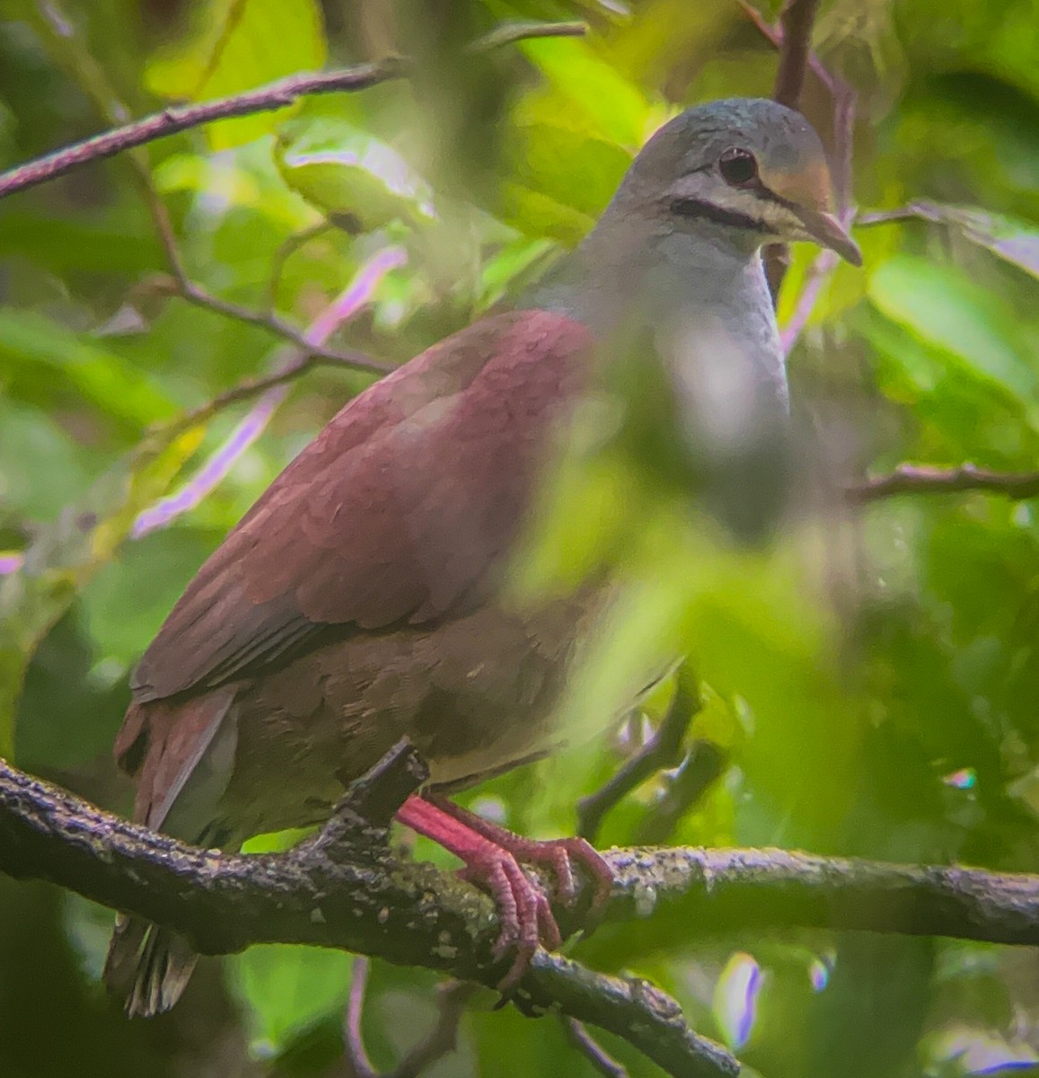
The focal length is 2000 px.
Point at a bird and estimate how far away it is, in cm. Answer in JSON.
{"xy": [441, 538], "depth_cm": 42.3}
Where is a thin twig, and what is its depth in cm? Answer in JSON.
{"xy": [268, 398], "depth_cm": 48.8}
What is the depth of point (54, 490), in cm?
47.2
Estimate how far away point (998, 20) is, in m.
0.358
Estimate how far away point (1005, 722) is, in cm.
33.1
